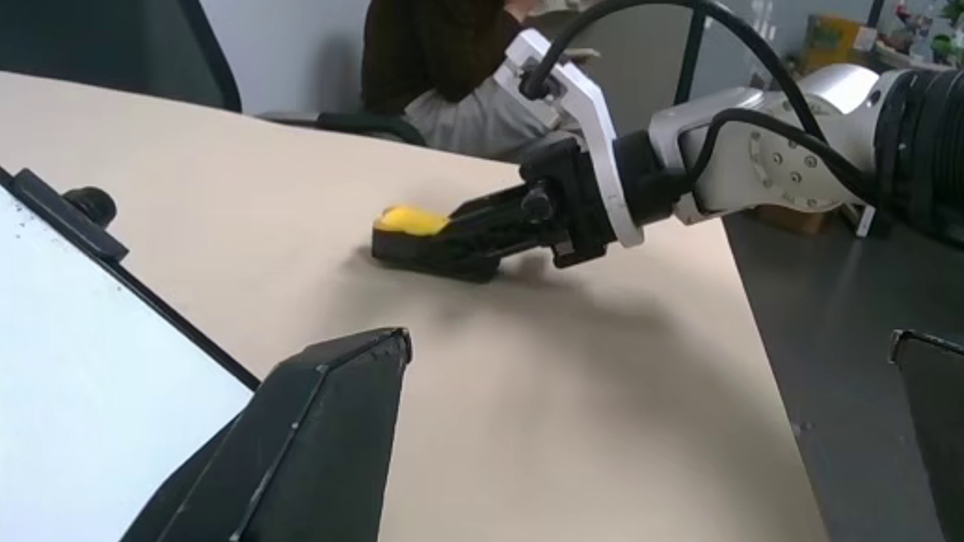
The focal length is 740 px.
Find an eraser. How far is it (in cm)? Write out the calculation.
Pixel: (410, 222)
Edges: (378, 216), (446, 226)
Size in the image = √((446 − 378)² + (226 − 216)²) = 69 px
Real size ≈ 3.8 cm
Distance = focal length × real size ÷ size in the image = 740 × 3.8 ÷ 69 = 40.8 cm
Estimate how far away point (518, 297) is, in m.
0.41
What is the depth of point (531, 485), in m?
0.28
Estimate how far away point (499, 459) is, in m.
0.29
